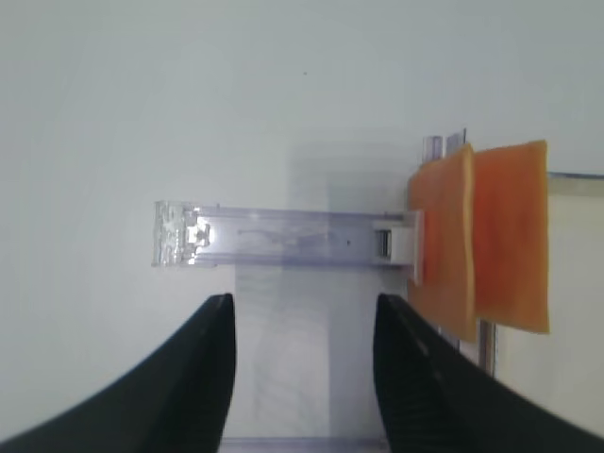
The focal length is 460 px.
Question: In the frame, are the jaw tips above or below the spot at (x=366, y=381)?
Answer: above

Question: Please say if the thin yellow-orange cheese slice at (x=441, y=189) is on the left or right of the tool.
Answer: right

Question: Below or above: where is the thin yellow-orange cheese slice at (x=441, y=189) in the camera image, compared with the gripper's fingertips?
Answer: above

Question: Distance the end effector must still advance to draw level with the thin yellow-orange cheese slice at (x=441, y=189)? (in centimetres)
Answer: 11.1 cm

